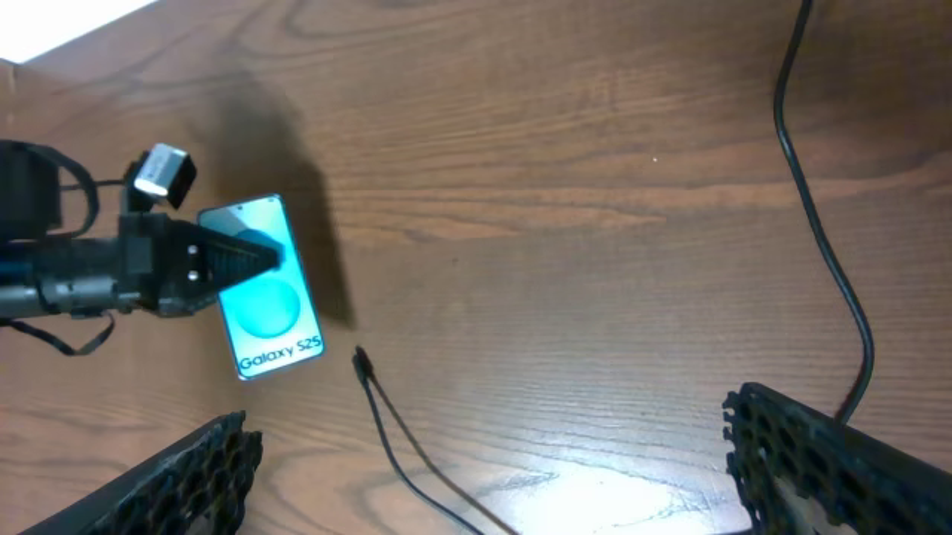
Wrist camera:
> what's the side-to-side gap from the fingers to the phone
In inches, please. Number only. Use signs: + is right.
-6.5
> Suppose you drive the end effector forward by 24 inches. Would you still come up short of the phone?
No.
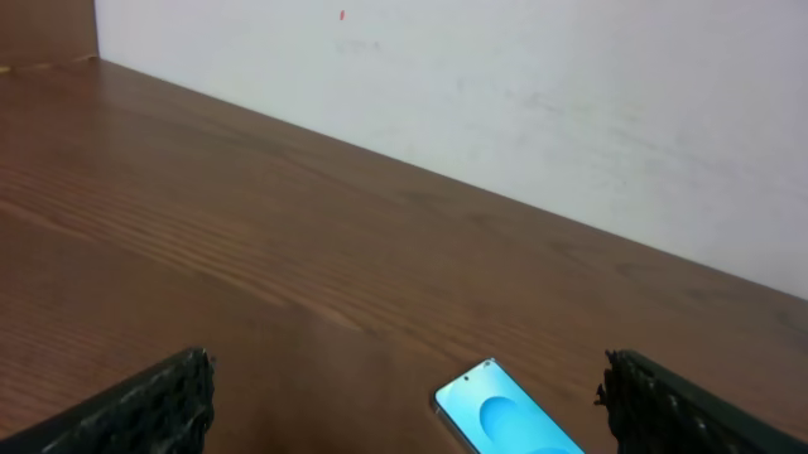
> what's the side-to-side gap from the fingers to the phone
In inches, please. Number only. Count right as positive.
2.3
> Suppose you drive the end effector forward by 10 inches. Would you still come up short of the phone?
No.
